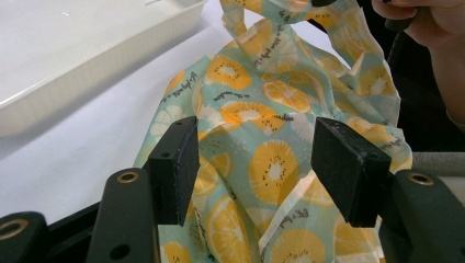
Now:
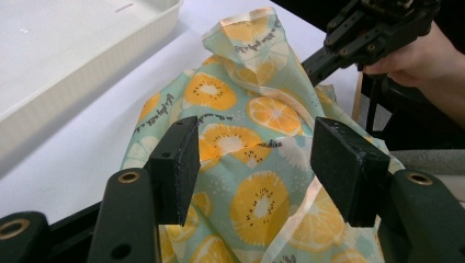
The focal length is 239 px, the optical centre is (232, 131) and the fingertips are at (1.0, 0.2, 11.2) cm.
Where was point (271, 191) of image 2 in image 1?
[283, 159]
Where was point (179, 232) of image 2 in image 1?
[201, 187]
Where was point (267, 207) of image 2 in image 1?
[279, 173]
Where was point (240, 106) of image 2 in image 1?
[256, 86]
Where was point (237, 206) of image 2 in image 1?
[255, 166]
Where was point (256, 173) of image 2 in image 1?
[271, 141]
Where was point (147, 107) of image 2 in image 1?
[173, 83]
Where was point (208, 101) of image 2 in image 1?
[228, 81]
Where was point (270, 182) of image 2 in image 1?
[282, 151]
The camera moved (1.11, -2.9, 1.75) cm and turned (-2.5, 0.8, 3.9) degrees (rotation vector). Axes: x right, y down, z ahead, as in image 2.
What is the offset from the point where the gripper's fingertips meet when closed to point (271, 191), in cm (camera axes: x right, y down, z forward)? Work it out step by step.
In image 1: (283, 159)
Lens distortion: small
With the camera's turn undone = (283, 159) rotated by (2.5, -0.8, -3.9) degrees = (281, 145)
Shift in y = 145 - 191 = -46 px
Pixels from centre = 145 - 131 = 14 px
Depth = (focal length * move down - pixels from centre * move ahead) / shift = (239 * (-2.9) - 14 * 1.75) / (-46) = (-693.1 - 24.5) / (-46) = -717.6 / (-46) = 15.6 cm
Right of the camera = (x - centre x) * depth / focal length = (271 - 232) * 15.6 / 239 = 2.5 cm
Down from the camera = (y - centre y) * depth / focal length = (191 - 131) * 15.6 / 239 = 3.9 cm
Offset = (right, down, depth) - fingertips = (2.5, 3.9, 15.6) - (1.0, 0.2, 11.2) = (1.5, 3.7, 4.4) cm
Between the fingers? no
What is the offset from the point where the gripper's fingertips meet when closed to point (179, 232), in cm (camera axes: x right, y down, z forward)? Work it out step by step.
In image 1: (201, 187)
Lens distortion: small
With the camera's turn undone = (201, 187) rotated by (2.5, -0.8, -3.9) degrees = (201, 178)
Shift in y = 178 - 232 = -54 px
Pixels from centre = 178 - 131 = 47 px
Depth = (focal length * move down - pixels from centre * move ahead) / shift = (239 * (-2.9) - 47 * 1.75) / (-54) = (-693.1 - 82.25) / (-54) = -775.35 / (-54) = 14.4 cm
Right of the camera = (x - centre x) * depth / focal length = (179 - 232) * 14.4 / 239 = -3.2 cm
Down from the camera = (y - centre y) * depth / focal length = (232 - 131) * 14.4 / 239 = 6.1 cm
Offset = (right, down, depth) - fingertips = (-3.2, 6.1, 14.4) - (1.0, 0.2, 11.2) = (-4.2, 5.9, 3.2) cm
Between the fingers? no
